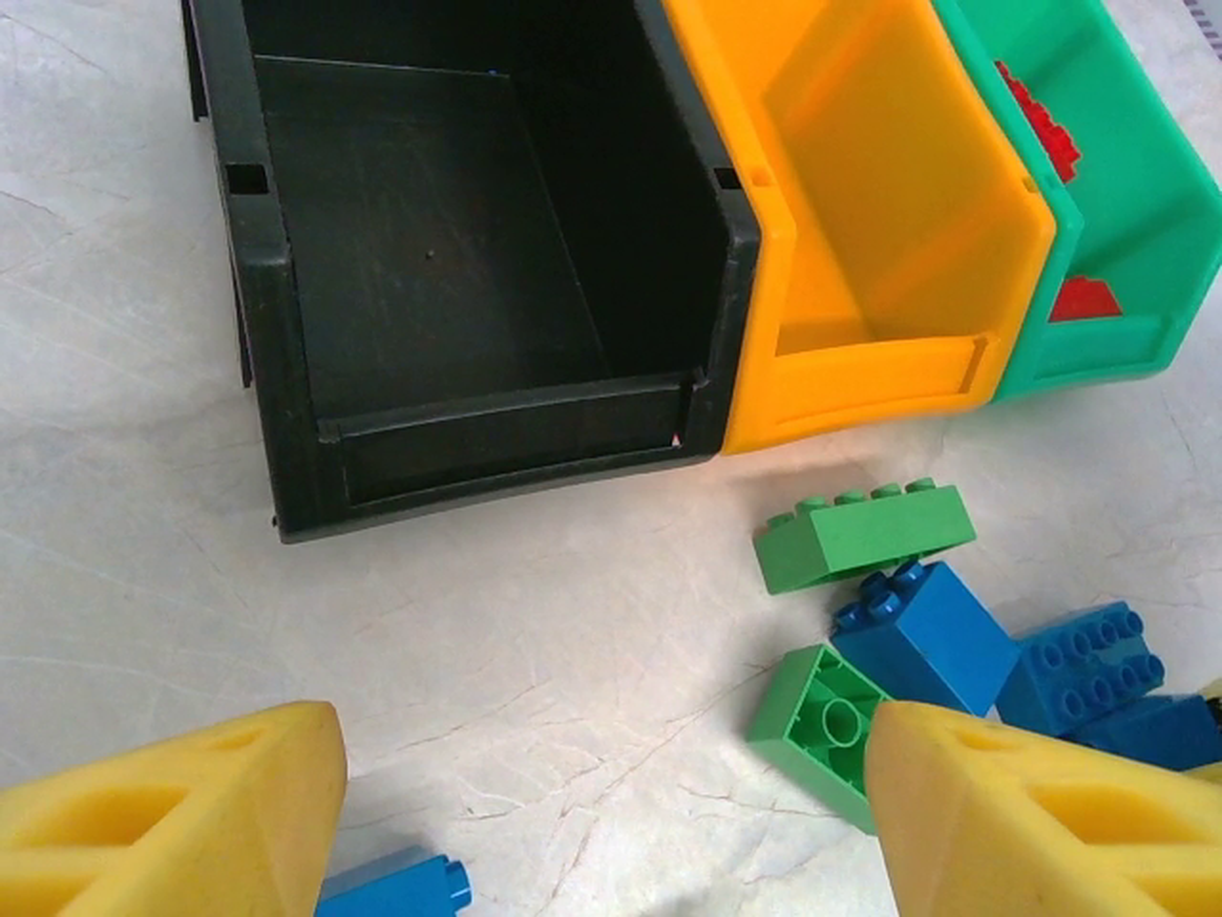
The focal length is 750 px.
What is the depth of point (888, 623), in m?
0.22
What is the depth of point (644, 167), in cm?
21.2
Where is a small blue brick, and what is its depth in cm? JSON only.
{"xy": [919, 631], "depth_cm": 22.1}
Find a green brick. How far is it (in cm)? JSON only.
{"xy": [821, 543], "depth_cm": 21.9}
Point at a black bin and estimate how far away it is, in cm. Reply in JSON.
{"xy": [493, 234], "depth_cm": 25.1}
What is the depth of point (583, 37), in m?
0.23
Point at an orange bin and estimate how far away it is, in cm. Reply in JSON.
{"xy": [905, 220], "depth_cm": 28.0}
